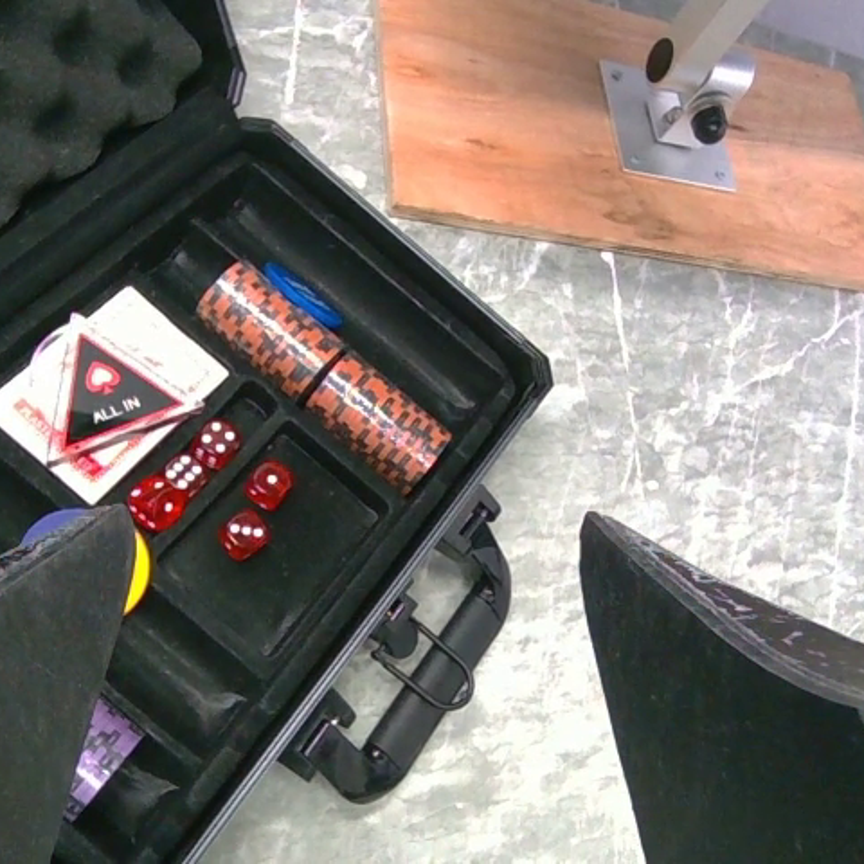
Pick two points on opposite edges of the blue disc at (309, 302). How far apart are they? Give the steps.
Physical span ≈ 4.8 cm
Edge pixels: (265, 265), (337, 325)
Span in the image = √((337 - 265)² + (325 - 265)²) = 94 px
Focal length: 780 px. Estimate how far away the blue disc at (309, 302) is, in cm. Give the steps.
Depth = focal length · physical span / span in the image = 780 · 4.8 / 94 = 39.8 cm
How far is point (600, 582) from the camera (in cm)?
13.3
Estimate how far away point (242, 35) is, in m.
0.489
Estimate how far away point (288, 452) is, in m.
0.393
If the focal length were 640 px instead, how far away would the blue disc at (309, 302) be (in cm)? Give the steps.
Depth = focal length · physical span / span in the image = 640 · 4.8 / 94 = 32.7 cm
